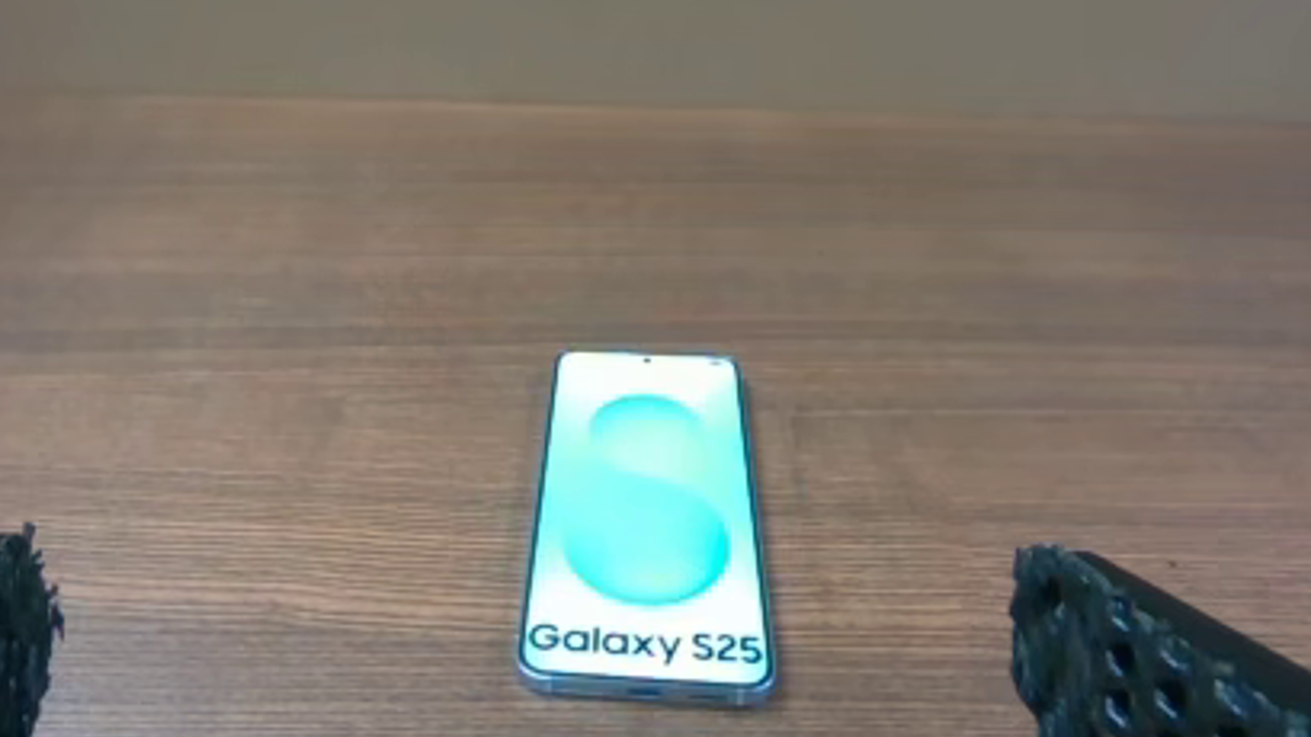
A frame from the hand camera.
Question: Does the phone near (649, 610) surpass 2 in in width?
Options: Yes | No
Answer: Yes

